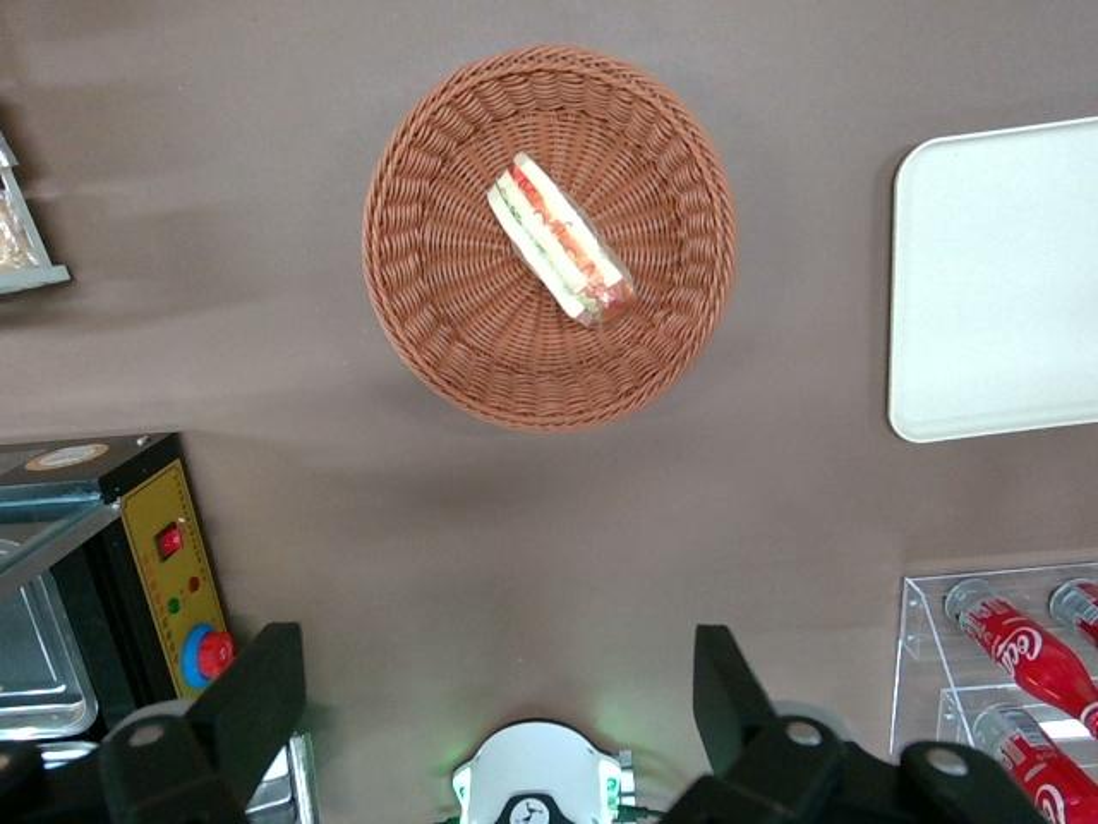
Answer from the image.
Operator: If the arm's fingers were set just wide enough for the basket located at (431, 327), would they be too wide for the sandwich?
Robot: yes
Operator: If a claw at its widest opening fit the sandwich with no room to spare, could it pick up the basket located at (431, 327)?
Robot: no
